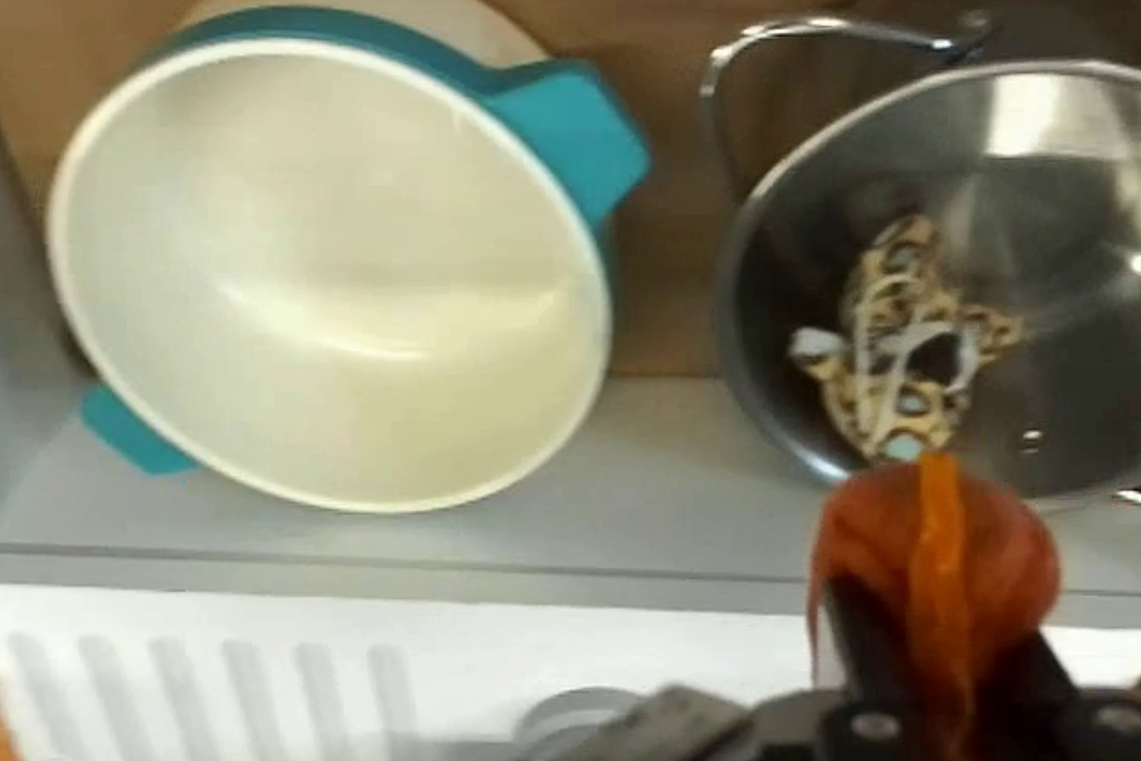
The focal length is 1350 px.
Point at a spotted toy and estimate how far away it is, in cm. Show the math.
Position in the image: (910, 339)
Opposite edges: (835, 428), (958, 289)
Size in the image = sqrt((958 - 835)^2 + (428 - 289)^2) = 186 px
Real size ≈ 4.5 cm
Depth = focal length * real size / size in the image = 1350 * 4.5 / 186 = 32.7 cm
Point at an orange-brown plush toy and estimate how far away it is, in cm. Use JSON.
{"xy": [1011, 543], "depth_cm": 15.6}
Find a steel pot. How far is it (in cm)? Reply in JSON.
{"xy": [1138, 283], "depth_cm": 32.2}
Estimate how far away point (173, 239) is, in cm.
32.9
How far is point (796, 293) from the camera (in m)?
0.325
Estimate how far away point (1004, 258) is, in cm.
32.7
